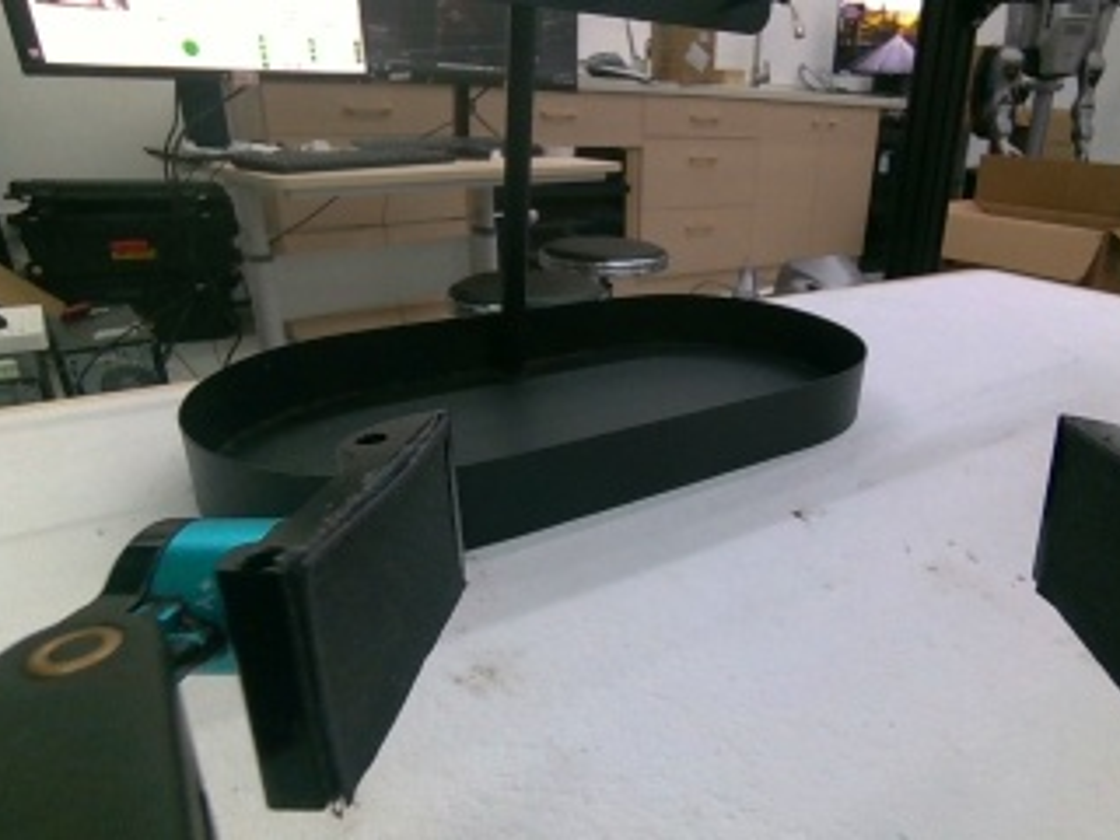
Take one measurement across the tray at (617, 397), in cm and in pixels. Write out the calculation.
Physical size: about 26.4 cm
Edge pixels: (189, 468), (859, 381)
Size in the image = sqrt((859 - 189)^2 + (468 - 381)^2) = 676 px
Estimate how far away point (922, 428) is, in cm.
38.7
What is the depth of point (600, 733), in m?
0.177
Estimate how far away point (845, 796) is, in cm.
16.4
